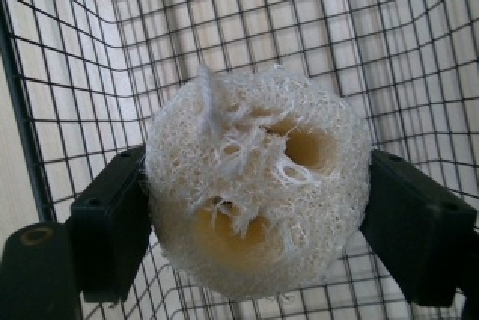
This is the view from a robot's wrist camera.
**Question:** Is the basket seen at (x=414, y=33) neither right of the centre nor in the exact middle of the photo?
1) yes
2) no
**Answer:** 2) no

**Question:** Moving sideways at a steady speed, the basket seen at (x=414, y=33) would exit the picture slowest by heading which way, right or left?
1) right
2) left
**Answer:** 2) left

